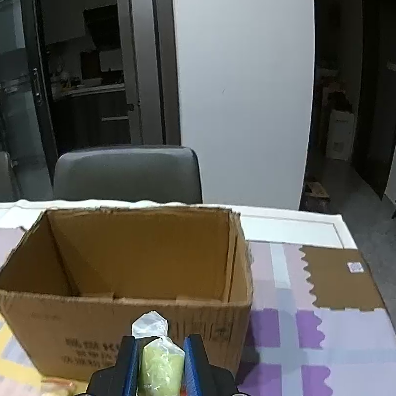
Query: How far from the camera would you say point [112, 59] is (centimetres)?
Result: Somewhere near 343.6 centimetres.
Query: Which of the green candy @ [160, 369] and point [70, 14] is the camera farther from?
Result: I'd go with point [70, 14].
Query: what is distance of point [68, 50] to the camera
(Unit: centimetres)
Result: The camera is 333.3 centimetres from point [68, 50].
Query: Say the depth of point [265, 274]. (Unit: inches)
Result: The depth is 18.5 inches.
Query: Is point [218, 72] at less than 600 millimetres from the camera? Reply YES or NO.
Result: NO.
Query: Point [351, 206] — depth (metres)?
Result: It's roughly 2.342 metres from the lens.
